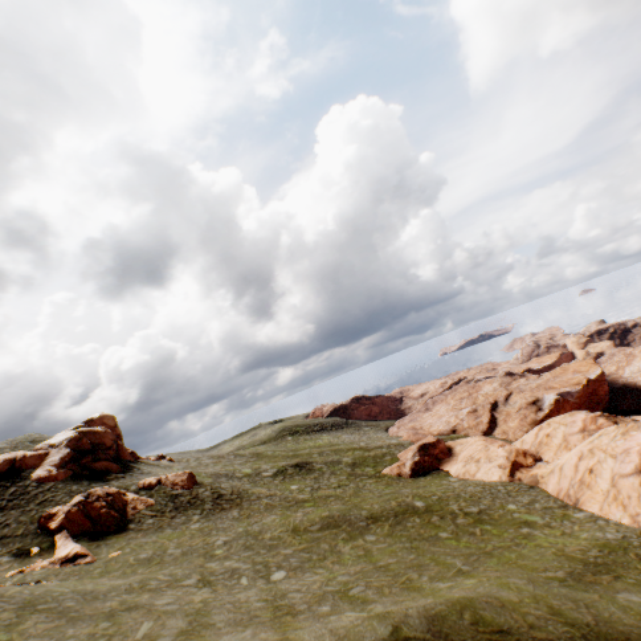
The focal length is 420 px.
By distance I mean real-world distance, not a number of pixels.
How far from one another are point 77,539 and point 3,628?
1875cm

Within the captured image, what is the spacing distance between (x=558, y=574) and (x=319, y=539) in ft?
49.9

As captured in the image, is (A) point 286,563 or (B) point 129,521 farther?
(B) point 129,521

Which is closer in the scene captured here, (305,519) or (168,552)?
(168,552)

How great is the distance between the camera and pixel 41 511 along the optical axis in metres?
35.1

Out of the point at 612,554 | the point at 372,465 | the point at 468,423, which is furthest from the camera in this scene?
the point at 468,423

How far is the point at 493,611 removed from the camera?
48.1 ft

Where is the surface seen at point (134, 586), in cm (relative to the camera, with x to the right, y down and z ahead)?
(-967, 1397, 2177)

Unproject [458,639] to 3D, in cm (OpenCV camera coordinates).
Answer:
(448, 1037, 1326)

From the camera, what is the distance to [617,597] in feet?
55.8

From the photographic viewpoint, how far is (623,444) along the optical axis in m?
31.1

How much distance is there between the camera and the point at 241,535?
102 feet

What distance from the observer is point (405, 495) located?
120 ft

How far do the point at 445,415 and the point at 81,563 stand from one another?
207ft

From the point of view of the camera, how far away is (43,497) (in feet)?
120

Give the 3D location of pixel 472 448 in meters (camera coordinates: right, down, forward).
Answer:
(18.59, 15.94, 50.95)

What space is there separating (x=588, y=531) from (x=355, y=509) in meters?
16.6

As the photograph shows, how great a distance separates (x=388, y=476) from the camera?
48422 mm

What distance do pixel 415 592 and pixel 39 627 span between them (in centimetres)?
1500

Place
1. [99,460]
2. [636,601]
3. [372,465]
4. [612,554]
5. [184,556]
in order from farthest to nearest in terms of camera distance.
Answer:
[372,465], [99,460], [184,556], [612,554], [636,601]

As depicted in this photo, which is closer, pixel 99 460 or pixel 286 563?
pixel 286 563

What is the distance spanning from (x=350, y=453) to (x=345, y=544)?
33329 millimetres

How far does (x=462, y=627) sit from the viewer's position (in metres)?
13.8
